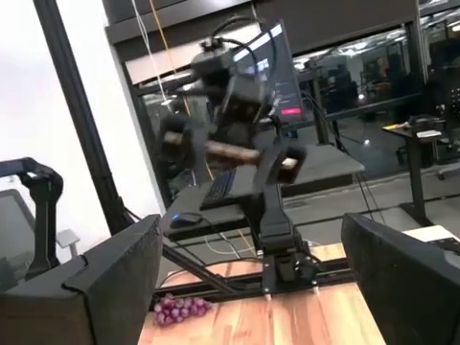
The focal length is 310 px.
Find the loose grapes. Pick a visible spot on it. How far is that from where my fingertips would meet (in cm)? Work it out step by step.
Where the fingertips would meet: at (257, 225), depth ~ 10.9 cm
Loose grapes: at (181, 309), depth ~ 71.2 cm
Forward = object depth - fingertip depth = 71.2 - 10.9 = 60.3 cm
Right of the fingertips ~ -11.6 cm
Down from the fingertips ~ 29.5 cm
Straight-line distance = sqrt(forward**2 + right**2 + down**2) = sqrt(60.3**2 + (-11.6)**2 + 29.5**2) = 68.1 cm
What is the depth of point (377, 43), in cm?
329.5
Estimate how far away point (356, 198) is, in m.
3.44
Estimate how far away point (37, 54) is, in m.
2.60
